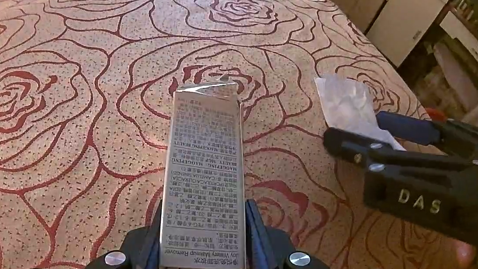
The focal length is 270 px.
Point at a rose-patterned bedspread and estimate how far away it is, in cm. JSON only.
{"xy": [12, 145], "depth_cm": 12.8}
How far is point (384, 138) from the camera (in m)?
0.147
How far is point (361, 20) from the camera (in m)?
1.290
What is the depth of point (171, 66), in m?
0.183
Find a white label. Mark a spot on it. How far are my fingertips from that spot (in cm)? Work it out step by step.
Where the fingertips would meet: pixel (203, 213), depth ≈ 13.1 cm
White label: pixel (203, 186), depth ≈ 10.2 cm
Ahead = object depth - fingertip depth = 10.2 - 13.1 = -2.9 cm
Right of the fingertips ≈ 0.0 cm
Down from the fingertips ≈ -1.8 cm
Straight-line distance = sqrt(ahead^2 + right^2 + down^2) = sqrt((-2.9)^2 + 0.0^2 + (-1.8)^2) = 3.4 cm
